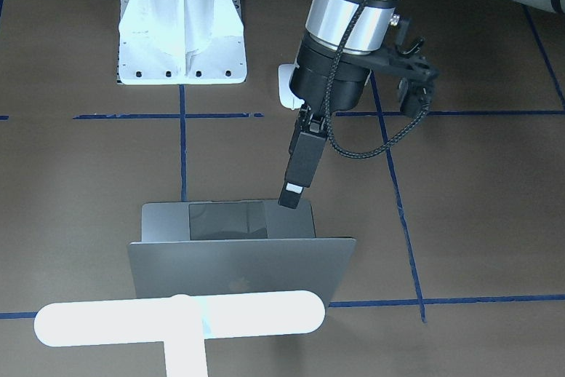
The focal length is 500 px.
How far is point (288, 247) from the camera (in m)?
0.671
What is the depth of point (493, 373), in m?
0.814
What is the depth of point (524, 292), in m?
0.879
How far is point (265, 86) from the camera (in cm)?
103.3
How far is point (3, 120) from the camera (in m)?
0.971
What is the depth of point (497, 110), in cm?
103.9
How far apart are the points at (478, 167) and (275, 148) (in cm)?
39.8
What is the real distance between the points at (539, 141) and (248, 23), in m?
0.654
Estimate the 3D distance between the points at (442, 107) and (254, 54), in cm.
40.7
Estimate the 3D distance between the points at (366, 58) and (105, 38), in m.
0.763
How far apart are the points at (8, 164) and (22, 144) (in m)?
0.053
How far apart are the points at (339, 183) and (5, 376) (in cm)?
66.9
